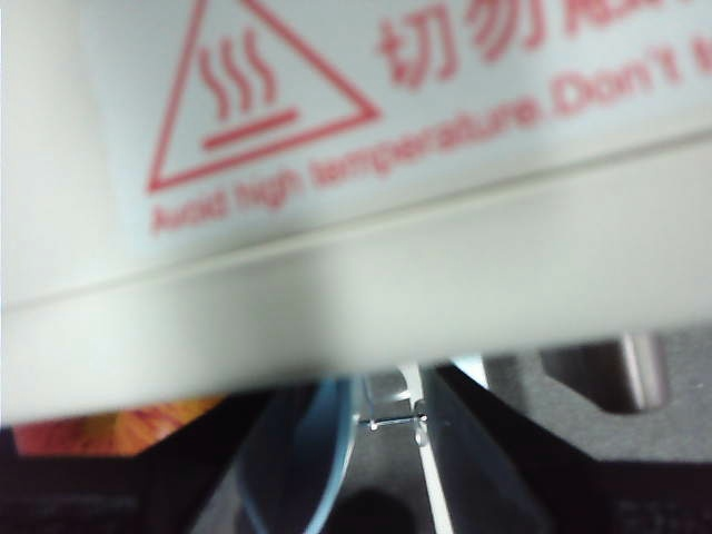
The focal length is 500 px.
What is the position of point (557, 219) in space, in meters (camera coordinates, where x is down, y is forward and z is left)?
(-0.003, 0.036, -0.014)

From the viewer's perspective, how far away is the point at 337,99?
39 mm

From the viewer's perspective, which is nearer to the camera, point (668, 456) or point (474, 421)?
point (474, 421)

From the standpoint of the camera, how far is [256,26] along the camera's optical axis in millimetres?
41

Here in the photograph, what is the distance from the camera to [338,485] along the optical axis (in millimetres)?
116

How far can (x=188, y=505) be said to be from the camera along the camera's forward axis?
6.4 cm

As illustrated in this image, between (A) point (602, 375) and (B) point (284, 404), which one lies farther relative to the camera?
(B) point (284, 404)

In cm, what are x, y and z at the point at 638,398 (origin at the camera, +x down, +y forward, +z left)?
(1.8, 6.9, -3.7)

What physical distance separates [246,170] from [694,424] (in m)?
0.239

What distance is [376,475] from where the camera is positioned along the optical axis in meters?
0.260

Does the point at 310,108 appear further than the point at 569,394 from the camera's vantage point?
No

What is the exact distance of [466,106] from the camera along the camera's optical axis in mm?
37

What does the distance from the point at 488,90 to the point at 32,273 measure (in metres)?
0.046

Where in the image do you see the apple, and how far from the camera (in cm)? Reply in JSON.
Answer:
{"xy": [99, 428], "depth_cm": 12.1}

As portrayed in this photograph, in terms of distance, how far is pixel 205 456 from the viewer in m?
0.078

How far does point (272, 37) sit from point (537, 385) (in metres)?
0.224

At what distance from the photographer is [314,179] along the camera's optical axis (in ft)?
0.132

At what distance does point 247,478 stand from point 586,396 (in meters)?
0.057
